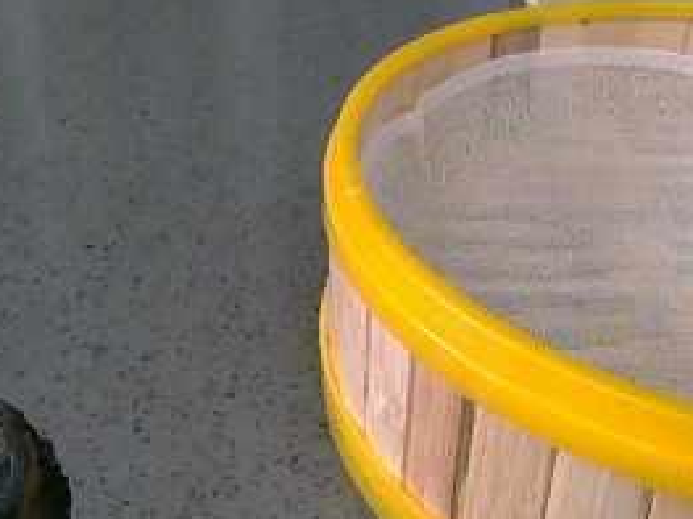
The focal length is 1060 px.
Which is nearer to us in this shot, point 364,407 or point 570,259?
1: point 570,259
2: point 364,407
2
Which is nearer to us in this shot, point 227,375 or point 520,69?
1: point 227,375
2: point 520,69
1
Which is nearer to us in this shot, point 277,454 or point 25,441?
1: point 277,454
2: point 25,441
2
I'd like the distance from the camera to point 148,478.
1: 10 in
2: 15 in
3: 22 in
1
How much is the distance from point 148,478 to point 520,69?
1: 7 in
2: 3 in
1
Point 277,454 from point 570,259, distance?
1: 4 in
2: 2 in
1
